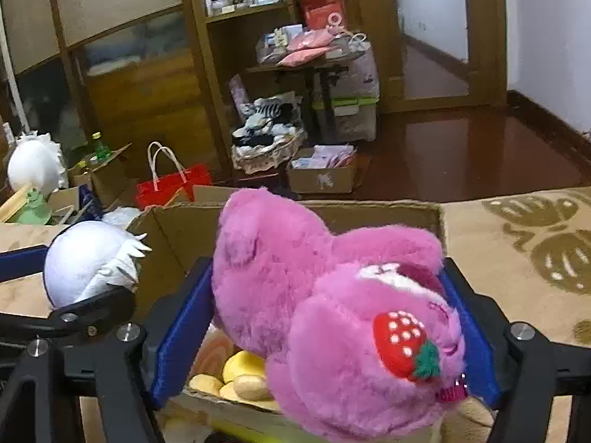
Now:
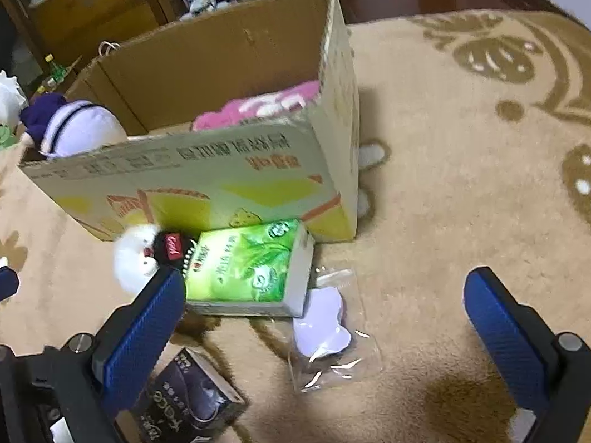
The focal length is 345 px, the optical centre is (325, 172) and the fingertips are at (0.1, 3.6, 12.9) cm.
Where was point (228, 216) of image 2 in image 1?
out of view
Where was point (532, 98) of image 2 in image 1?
out of view
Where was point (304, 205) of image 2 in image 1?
out of view
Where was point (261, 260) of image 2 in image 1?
out of view
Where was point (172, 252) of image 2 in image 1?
out of view
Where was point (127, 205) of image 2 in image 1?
[180, 409]
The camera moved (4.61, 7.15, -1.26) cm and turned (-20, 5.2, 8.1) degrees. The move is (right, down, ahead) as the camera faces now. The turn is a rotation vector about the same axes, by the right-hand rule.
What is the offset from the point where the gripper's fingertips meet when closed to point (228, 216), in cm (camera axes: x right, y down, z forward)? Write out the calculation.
Match in image 1: out of view, so can't triangulate
Estimated depth ≈ 20.1 cm
Right of the camera ≈ -5.9 cm
Down from the camera ≈ 2.6 cm
From the fingertips = (right, down, depth) - fingertips = (-5.9, 2.6, 20.1) - (0.1, 3.6, 12.9) = (-6.0, -1.0, 7.2) cm
Is that point where the fingertips would close? no
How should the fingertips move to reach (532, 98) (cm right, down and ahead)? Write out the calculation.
Match in image 1: out of view, so can't triangulate
Estimated depth ≈ 25.7 cm
Right of the camera ≈ 18.1 cm
Down from the camera ≈ -6.4 cm
From the fingertips = (right, down, depth) - fingertips = (18.1, -6.4, 25.7) - (0.1, 3.6, 12.9) = (18.0, -10.0, 12.8) cm
Is that point where the fingertips would close? no
